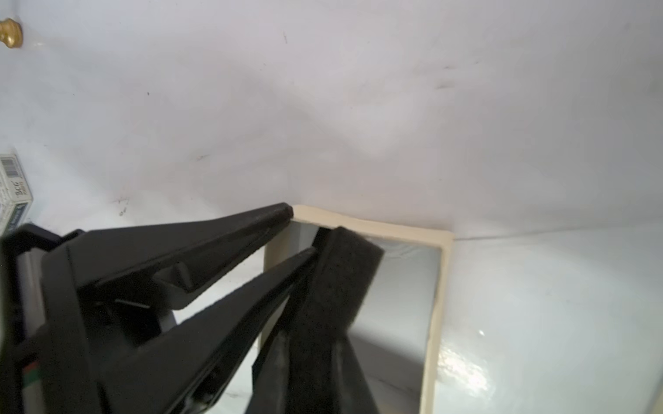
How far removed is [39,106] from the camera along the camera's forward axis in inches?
11.63

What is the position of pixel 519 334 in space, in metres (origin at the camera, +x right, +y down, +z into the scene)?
(0.084, 0.054, 0.144)

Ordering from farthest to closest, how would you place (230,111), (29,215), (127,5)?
1. (29,215)
2. (127,5)
3. (230,111)

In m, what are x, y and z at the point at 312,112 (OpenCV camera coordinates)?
(-0.012, -0.052, 0.169)

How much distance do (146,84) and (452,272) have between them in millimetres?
252

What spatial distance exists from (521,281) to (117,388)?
0.16 metres

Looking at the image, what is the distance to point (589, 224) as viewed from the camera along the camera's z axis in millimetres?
129

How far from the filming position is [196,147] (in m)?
0.21

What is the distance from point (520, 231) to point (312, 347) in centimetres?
10.6

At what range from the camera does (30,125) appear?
12.15 inches

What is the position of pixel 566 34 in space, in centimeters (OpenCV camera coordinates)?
(9.3, -6.5, 12.2)

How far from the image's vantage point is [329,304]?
0.09 metres

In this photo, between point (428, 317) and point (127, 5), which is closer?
point (428, 317)

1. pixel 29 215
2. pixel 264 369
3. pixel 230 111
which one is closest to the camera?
pixel 264 369

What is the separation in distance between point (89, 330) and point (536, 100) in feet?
0.60

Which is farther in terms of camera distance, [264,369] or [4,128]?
[4,128]

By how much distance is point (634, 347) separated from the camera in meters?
0.13

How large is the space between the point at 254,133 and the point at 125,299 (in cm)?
11.6

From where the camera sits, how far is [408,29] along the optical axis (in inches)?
5.64

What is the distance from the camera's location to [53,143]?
0.29 metres

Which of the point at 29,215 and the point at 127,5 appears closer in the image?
the point at 127,5

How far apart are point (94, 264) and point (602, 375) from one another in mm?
200

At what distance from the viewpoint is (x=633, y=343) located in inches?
5.10
